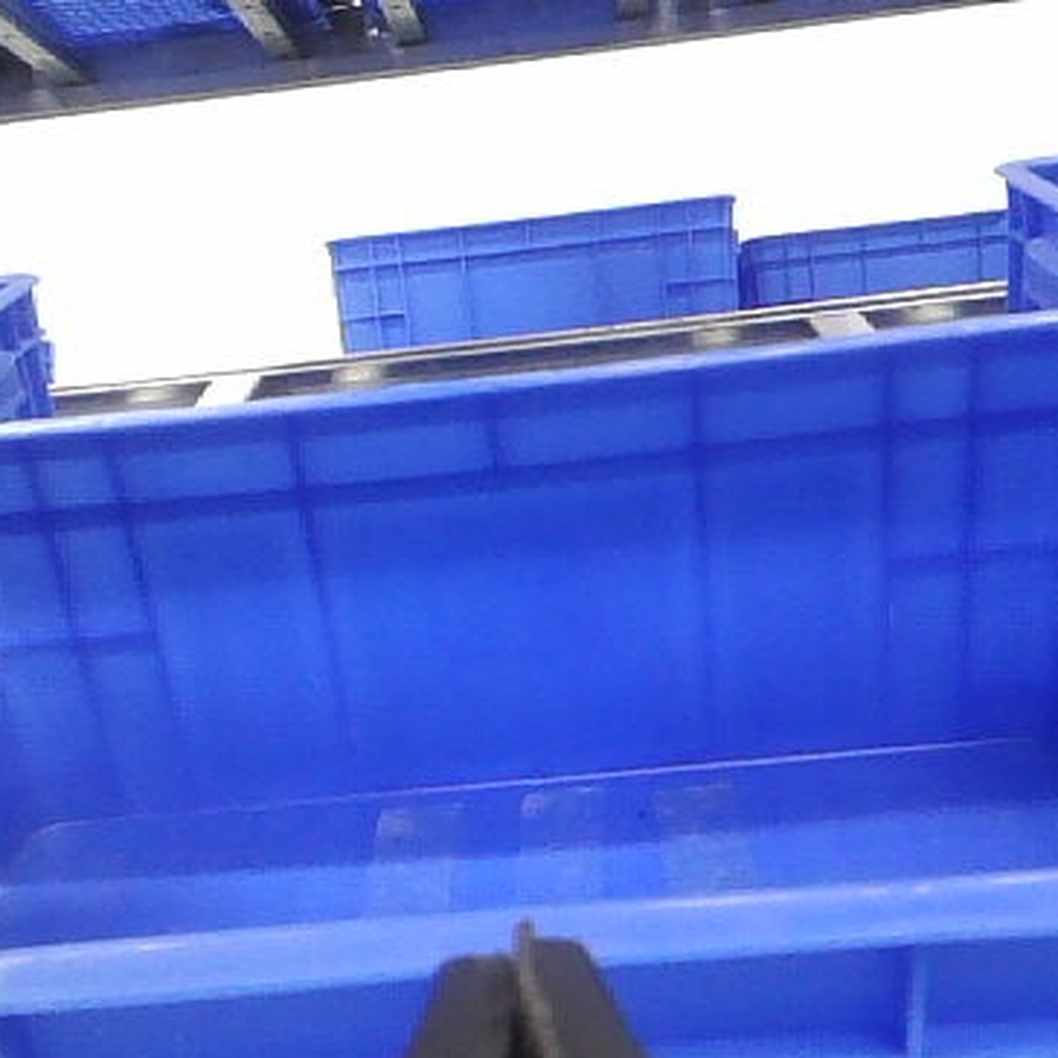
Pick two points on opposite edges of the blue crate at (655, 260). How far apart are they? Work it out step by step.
Real span ~ 40.1 cm
Edge pixels: (338, 296), (736, 252)
Span in pixels = sqrt((736 - 338)**2 + (296 - 252)**2) = 400 px
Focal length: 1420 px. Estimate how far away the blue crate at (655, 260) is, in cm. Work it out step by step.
Distance = focal length * real span / span in pixels = 1420 * 40.1 / 400 = 142.4 cm
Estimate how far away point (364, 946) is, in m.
0.207
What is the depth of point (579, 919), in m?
0.206
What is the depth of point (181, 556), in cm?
50.6
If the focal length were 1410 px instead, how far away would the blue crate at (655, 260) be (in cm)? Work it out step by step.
Distance = focal length * real span / span in pixels = 1410 * 40.1 / 400 = 141.4 cm
